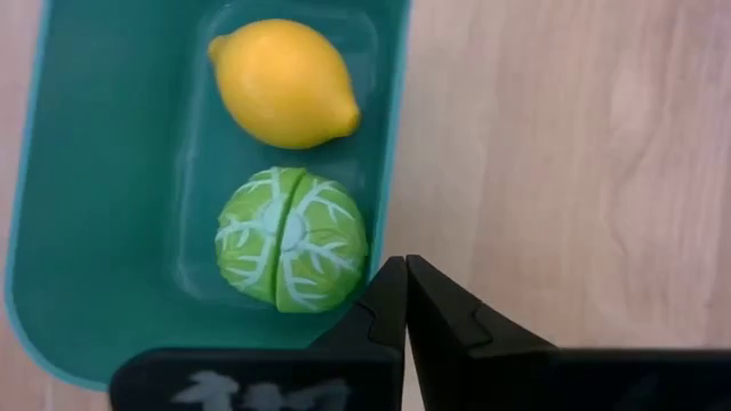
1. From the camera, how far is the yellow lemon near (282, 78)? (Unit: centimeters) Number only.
12.1
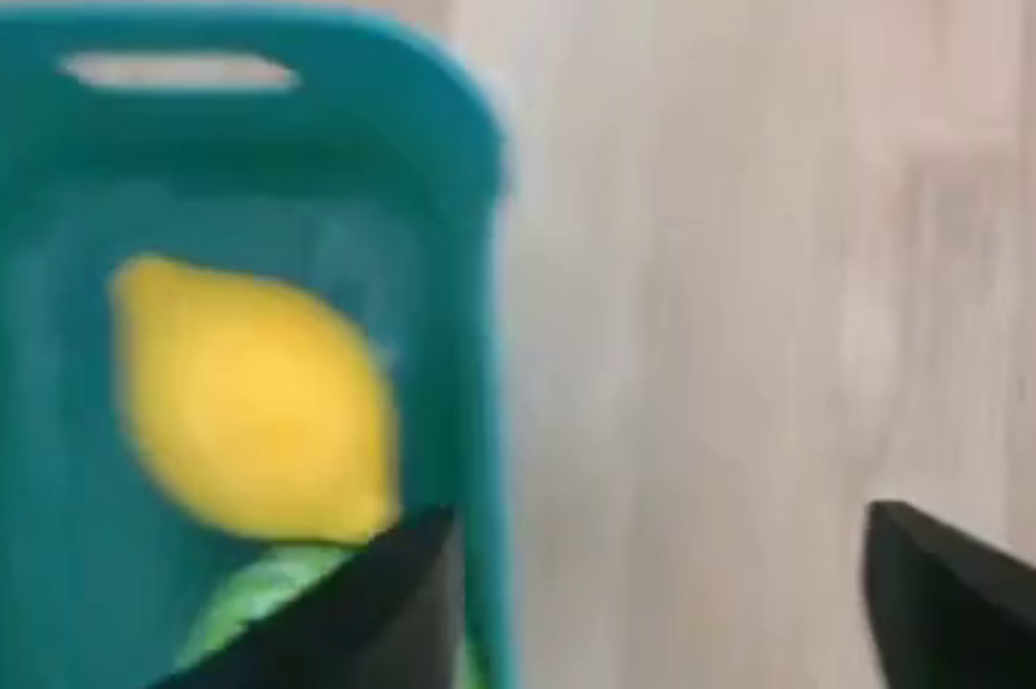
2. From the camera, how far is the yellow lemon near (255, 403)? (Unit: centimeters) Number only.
16.3
